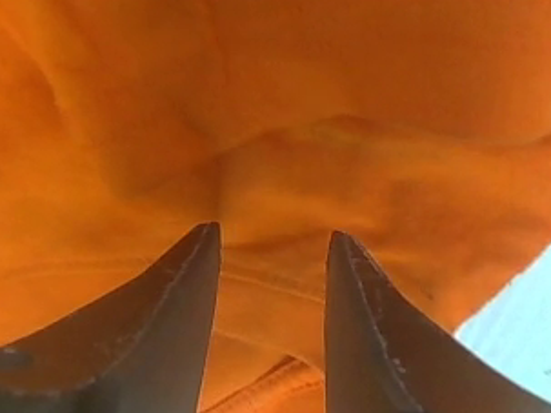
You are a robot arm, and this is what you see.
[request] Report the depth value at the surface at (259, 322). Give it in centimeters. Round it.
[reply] About 17cm.
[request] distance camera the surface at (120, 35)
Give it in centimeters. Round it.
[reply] About 13cm.
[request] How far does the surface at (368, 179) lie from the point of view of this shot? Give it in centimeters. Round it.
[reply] About 15cm.
